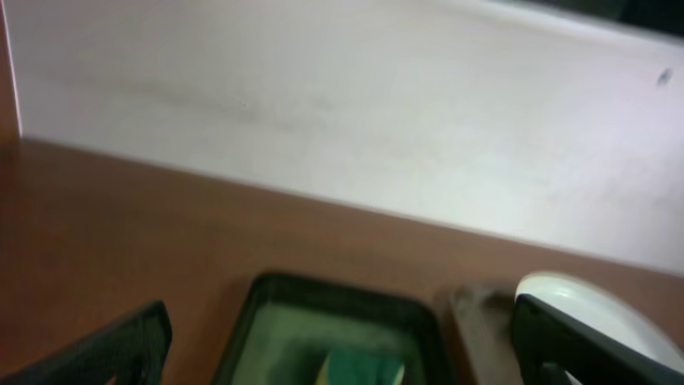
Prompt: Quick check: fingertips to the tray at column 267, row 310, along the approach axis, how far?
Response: 7.8 inches

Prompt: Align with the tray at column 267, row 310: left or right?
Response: left

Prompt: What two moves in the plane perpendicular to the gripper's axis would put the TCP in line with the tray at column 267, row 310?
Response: left by 3.1 inches; down by 7.7 inches

